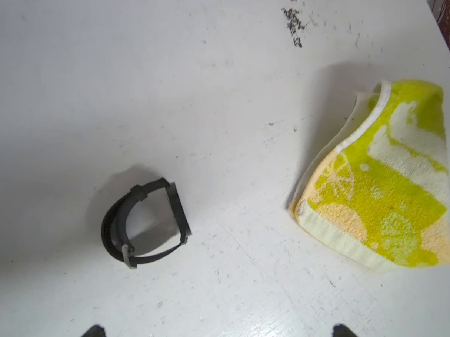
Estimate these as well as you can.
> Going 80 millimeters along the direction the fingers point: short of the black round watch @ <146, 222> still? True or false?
true
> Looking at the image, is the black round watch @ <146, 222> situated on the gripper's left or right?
I'm going with left.
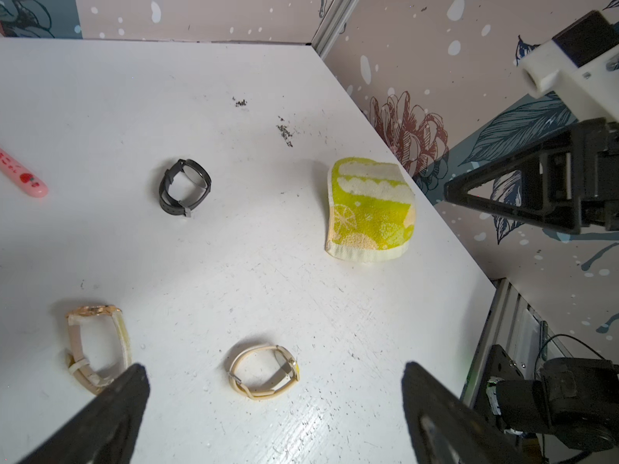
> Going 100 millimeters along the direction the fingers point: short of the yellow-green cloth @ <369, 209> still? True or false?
true
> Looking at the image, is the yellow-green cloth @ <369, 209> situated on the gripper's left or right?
I'm going with right.
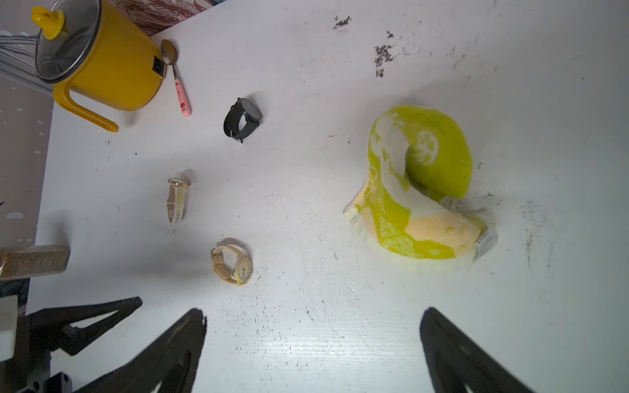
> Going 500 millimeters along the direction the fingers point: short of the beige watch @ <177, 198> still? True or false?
false
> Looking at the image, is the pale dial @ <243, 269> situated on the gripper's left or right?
I'm going with left.
